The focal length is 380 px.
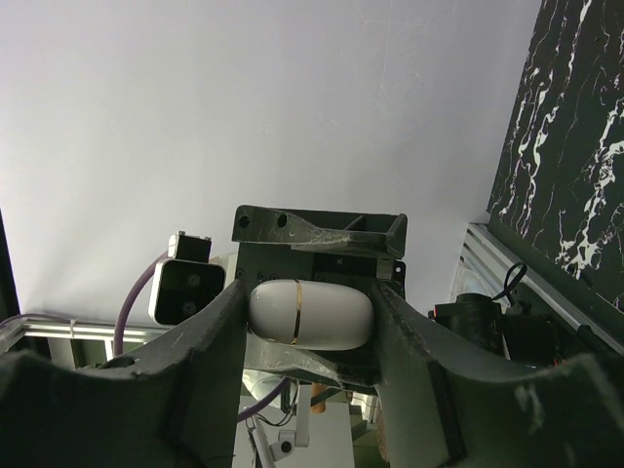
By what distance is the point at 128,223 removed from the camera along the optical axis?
0.734 meters

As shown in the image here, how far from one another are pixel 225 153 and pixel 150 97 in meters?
0.153

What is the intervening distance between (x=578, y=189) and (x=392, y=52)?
354mm

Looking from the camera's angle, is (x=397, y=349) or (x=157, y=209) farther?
(x=157, y=209)

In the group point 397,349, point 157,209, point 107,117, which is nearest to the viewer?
point 397,349

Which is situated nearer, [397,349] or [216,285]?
[397,349]

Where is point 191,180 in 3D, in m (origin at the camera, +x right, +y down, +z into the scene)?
(-0.229, -0.106, 0.703)

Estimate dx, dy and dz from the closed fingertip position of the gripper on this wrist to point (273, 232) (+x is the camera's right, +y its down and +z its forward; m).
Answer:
(-0.021, -0.022, 0.060)

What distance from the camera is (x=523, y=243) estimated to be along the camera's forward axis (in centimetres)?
57.2

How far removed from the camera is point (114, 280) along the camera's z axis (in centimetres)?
78.2

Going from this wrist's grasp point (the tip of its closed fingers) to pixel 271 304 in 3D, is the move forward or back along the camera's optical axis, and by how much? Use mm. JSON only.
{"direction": "back", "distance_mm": 31}

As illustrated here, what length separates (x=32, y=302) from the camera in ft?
2.628

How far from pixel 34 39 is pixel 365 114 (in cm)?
55.1

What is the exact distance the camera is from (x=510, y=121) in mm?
642

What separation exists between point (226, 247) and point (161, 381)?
71.0 cm

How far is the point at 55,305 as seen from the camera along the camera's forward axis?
2.636ft

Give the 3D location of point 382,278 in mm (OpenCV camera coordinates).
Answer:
(37, 22, 213)

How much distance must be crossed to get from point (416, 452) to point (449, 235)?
28.11 inches

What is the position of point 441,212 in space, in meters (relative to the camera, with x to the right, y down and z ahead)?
(0.239, -0.050, 0.729)

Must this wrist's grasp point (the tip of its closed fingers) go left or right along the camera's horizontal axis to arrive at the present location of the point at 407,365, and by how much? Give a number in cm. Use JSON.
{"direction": "right", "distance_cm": 2.2}

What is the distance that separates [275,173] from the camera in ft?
2.297

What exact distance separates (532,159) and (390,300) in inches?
21.25

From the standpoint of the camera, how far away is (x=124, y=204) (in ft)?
2.358

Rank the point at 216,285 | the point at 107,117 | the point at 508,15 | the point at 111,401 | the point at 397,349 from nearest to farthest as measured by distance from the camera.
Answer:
1. the point at 111,401
2. the point at 397,349
3. the point at 216,285
4. the point at 508,15
5. the point at 107,117

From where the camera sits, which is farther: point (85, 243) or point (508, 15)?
point (85, 243)

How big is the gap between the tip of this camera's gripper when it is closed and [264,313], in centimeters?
3.4

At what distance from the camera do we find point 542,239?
1.691 ft
